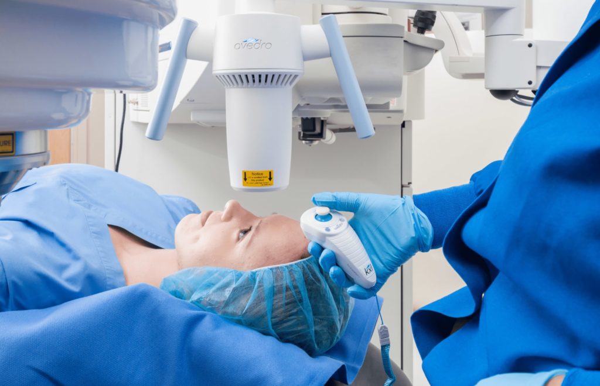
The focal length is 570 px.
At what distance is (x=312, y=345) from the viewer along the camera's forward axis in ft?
3.92

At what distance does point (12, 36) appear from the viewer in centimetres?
43

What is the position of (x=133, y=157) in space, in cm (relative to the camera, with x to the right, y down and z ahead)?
(-55, -12, 188)

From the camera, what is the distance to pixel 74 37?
1.52ft

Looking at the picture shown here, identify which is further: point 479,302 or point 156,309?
point 156,309

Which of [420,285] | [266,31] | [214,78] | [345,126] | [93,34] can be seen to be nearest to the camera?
[93,34]

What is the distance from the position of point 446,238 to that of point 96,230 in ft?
2.79

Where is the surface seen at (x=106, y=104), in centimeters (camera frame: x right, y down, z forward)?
(-64, -29, 187)

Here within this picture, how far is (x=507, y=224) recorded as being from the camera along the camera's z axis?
674 millimetres

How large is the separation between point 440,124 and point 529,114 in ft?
6.36

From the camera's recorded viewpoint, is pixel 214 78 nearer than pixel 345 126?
Yes

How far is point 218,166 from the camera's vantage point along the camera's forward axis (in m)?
1.89

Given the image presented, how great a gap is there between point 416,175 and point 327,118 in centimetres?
121

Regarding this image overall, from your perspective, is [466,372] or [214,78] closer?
[466,372]

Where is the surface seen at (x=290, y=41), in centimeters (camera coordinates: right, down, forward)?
(-1, -21, 78)

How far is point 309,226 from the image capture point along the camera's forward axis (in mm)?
985

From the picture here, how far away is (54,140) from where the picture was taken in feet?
8.98

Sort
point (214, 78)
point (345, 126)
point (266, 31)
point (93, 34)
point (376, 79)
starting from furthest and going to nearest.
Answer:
point (345, 126) → point (214, 78) → point (376, 79) → point (266, 31) → point (93, 34)

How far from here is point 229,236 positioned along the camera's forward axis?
128 cm

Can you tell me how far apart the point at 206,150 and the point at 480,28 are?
1.35 metres

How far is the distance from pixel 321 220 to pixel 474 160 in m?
1.76

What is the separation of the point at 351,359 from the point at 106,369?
533 millimetres

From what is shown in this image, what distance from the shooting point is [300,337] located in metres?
1.18
